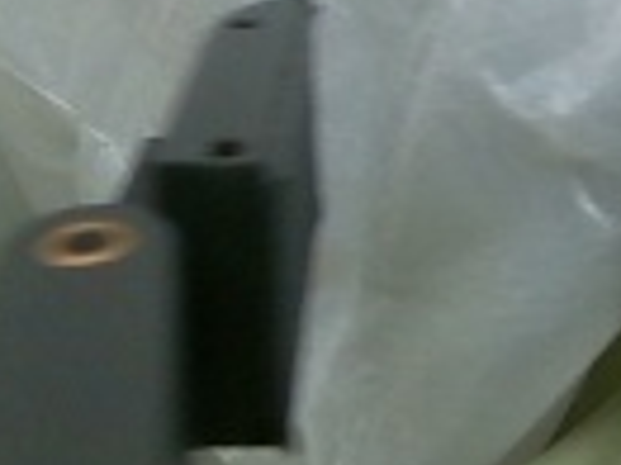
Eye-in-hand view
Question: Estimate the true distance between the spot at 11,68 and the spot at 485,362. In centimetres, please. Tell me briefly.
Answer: Just about 9.2 centimeters.

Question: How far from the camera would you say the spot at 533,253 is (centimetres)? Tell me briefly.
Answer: Looks like 10.5 centimeters.

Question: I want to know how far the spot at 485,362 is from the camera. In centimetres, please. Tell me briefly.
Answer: The depth is 11.8 centimeters.

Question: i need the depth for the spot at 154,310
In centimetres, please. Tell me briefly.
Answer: Approximately 7.1 centimeters.

